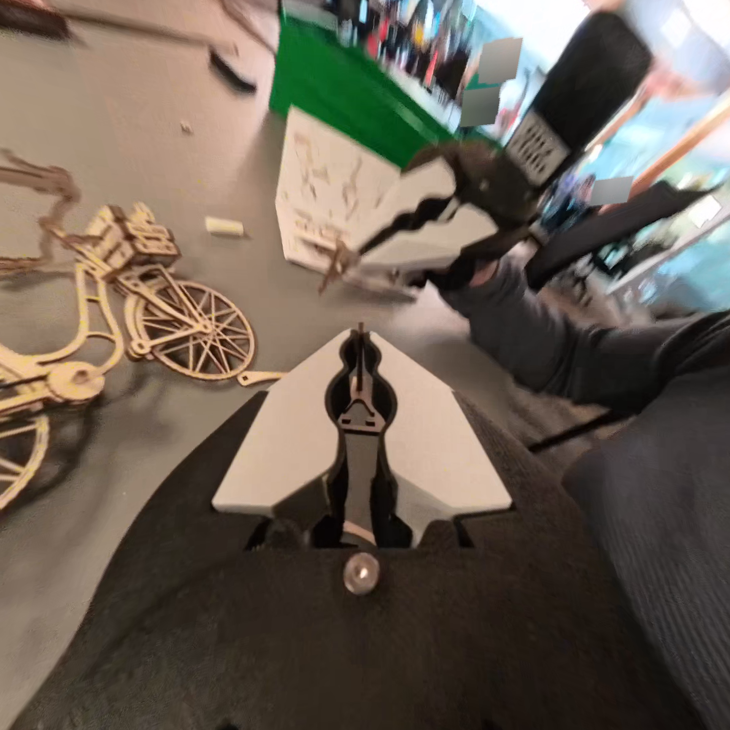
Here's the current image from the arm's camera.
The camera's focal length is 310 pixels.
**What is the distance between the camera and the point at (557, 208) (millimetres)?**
4063

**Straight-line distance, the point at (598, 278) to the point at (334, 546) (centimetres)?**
571.5

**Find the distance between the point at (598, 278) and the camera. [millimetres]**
4505

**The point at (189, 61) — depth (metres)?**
0.385

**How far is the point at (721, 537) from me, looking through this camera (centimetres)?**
16.9

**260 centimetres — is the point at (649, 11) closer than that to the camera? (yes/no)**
no

